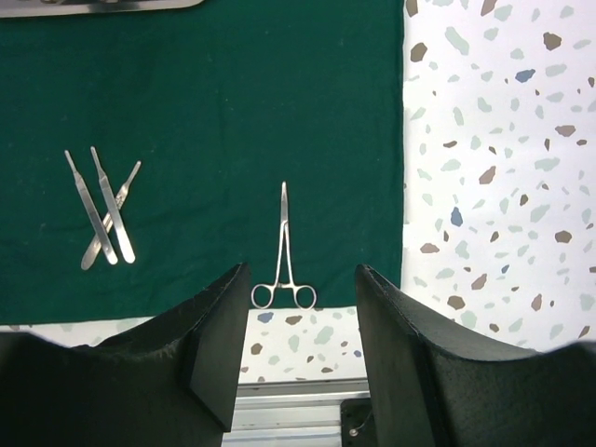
Prompt: Estimate the left/right move needed to align the gripper with the scissors.
A. 21mm right
B. 21mm left
Response: B

Prompt: Estimate the left/right move needed to align the gripper with the slim silver instrument at (91, 211).
A. 223mm left
B. 223mm right
Response: A

Prompt: How far forward until the jaws are level with the scissors?
A. 284mm
B. 171mm
C. 103mm
D. 471mm
Response: B

